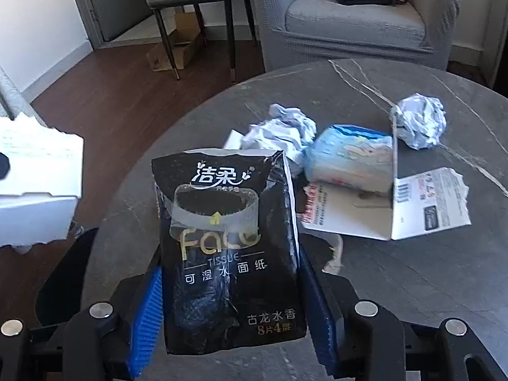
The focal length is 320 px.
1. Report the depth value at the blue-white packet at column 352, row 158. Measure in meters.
The camera is 0.207 meters from the blue-white packet at column 352, row 158.
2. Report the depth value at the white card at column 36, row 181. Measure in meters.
The camera is 0.196 meters from the white card at column 36, row 181.
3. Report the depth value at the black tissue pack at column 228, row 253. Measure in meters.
The camera is 0.105 meters from the black tissue pack at column 228, row 253.
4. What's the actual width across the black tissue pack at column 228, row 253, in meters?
I'd estimate 0.047 meters.
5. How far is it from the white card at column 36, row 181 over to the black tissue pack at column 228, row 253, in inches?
roughly 6.7 inches
